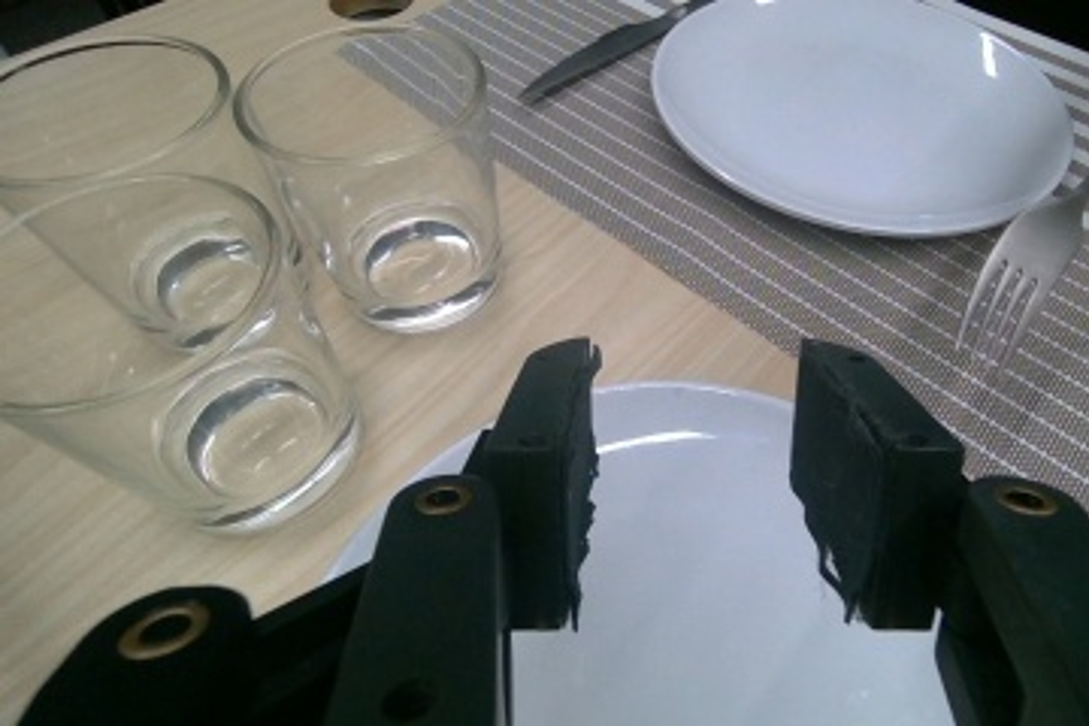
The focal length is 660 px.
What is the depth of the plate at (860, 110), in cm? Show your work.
True span ≈ 19.6 cm
Edges: (660, 117), (1066, 117)
Span in the image = 1066 - 660 = 406 px
Distance from the camera = focal length × true span / span in the image = 660 × 19.6 / 406 = 31.9 cm
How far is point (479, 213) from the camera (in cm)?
22.6
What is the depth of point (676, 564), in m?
0.196
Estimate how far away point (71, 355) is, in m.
0.175
